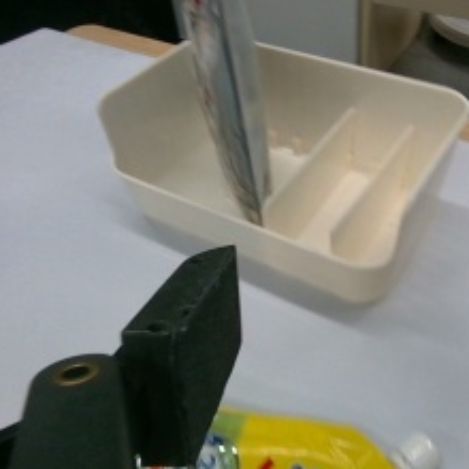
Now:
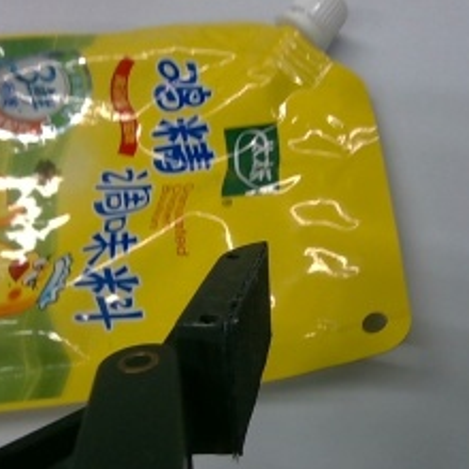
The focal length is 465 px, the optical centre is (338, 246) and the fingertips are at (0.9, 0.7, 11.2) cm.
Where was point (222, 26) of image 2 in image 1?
[342, 437]
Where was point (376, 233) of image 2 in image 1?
out of view
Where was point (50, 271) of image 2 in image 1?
out of view
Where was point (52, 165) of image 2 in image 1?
out of view
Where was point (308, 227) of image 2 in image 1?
out of view
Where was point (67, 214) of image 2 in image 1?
out of view
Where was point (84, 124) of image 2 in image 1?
out of view
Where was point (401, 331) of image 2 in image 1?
out of view
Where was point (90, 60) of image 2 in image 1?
[242, 452]
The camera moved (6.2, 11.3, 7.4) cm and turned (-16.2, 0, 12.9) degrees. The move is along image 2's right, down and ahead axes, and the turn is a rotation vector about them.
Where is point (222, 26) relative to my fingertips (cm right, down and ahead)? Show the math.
Match in image 1: (342, 437)
Lens distortion: small
Corrected for the turn = (342, 437) rotated by (16.2, 0, -12.9) degrees = (367, 292)
Disparity in y = 292 - 26 = 266 px
Pixels from centre = 292 - 246 = 46 px
Depth = (focal length * move down - pixels from centre * move ahead) / disparity = (465 * 11.3 - 46 * 7.4) / 266 = (5254.5 - 340.4) / 266 = 4914.1 / 266 = 18.5 cm
Right of the camera = (x - centre x) * depth / focal length = (222 - 338) * 18.5 / 465 = -4.6 cm
Down from the camera = (y - centre y) * depth / focal length = (26 - 246) * 18.5 / 465 = -8.8 cm
From the fingertips = (right, down, depth) - fingertips = (-4.6, -8.8, 18.5) - (0.9, 0.7, 11.2) = (-5.5, -9.5, 7.3) cm
Between the fingers? no
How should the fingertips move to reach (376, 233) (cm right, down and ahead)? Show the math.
Match in image 1: out of view, so can't triangulate
Depth by eye ≈ 14.3 cm
Right of the camera = (x - centre x) * depth / focal length = (376 - 338) * 14.3 / 465 = 1.2 cm
Down from the camera = (y - centre y) * depth / focal length = (233 - 246) * 14.3 / 465 = -0.4 cm
From the fingertips = (right, down, depth) - fingertips = (1.2, -0.4, 14.3) - (0.9, 0.7, 11.2) = (0.3, -1.1, 3.1) cm
Between the fingers? no
